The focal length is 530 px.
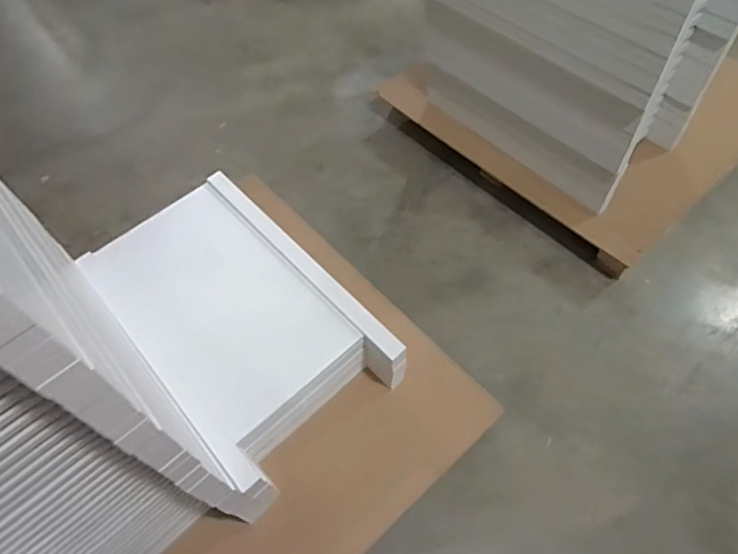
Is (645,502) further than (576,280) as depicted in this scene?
No

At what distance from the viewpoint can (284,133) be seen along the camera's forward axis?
2.09 meters

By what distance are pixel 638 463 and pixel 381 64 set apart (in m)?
1.77

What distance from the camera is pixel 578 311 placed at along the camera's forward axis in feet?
5.16

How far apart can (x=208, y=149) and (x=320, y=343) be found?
1.10m

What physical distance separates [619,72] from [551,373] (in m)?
0.81

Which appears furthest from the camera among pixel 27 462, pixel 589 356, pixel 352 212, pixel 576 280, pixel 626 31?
pixel 352 212

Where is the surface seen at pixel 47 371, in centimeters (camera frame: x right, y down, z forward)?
(-29.8, 8.7, 50.1)

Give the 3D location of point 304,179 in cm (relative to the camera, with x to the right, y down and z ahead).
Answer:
(-23.6, -36.3, 196.3)

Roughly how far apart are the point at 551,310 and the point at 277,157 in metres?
1.13

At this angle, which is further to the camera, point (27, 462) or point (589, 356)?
point (589, 356)

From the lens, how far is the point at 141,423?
2.195 ft

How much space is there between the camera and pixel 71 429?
0.73 meters

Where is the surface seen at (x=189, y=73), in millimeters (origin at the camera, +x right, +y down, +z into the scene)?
(-742, -844, 2190)

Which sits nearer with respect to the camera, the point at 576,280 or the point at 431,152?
the point at 576,280

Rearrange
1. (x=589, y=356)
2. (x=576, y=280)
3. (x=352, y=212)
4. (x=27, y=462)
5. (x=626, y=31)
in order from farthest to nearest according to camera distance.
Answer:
(x=352, y=212) → (x=576, y=280) → (x=589, y=356) → (x=626, y=31) → (x=27, y=462)

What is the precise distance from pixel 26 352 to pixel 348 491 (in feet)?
3.08

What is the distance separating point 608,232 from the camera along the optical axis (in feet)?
5.44

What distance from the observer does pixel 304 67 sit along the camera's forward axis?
7.485 ft

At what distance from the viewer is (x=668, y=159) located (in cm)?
170.5

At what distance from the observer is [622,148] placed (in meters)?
1.46

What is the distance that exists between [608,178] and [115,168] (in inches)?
66.08

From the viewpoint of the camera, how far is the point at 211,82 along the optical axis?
85.86 inches
